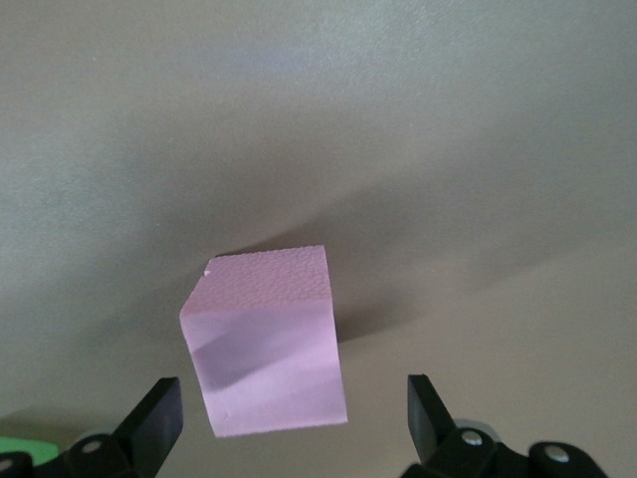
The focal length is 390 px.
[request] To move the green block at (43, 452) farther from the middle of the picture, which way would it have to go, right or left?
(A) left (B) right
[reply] A
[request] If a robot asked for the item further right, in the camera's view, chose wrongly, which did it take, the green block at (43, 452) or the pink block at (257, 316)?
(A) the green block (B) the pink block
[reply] A
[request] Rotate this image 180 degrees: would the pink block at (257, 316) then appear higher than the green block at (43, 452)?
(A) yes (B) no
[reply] B
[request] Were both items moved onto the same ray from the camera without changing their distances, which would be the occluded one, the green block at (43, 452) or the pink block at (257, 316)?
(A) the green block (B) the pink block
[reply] A
